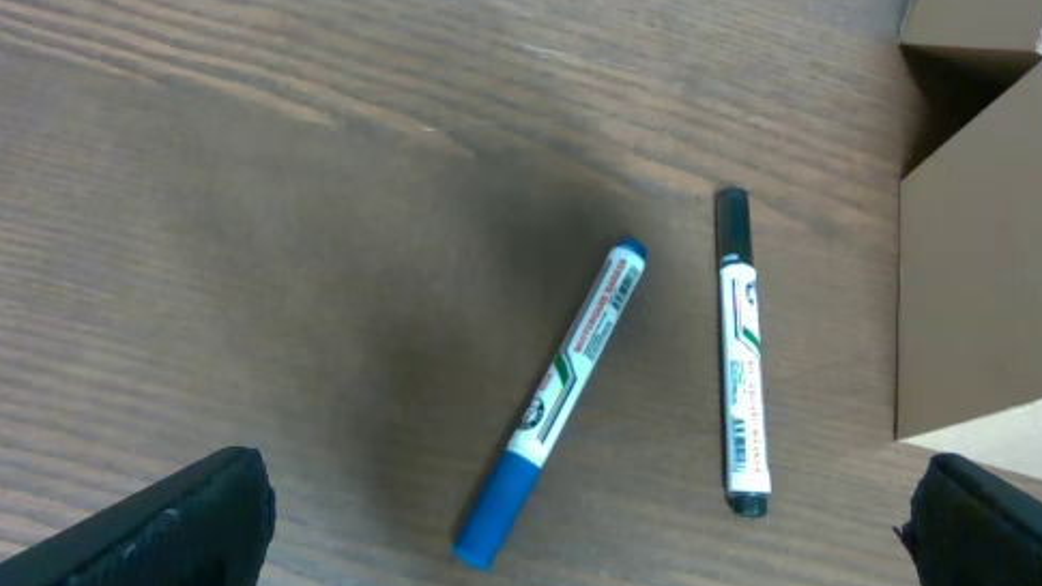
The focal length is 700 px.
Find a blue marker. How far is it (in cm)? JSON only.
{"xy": [508, 488], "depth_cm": 24.6}
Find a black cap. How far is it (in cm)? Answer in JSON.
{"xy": [733, 198], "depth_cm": 31.9}
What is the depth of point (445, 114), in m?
0.321
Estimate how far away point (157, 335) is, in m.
0.257
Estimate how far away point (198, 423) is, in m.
0.248
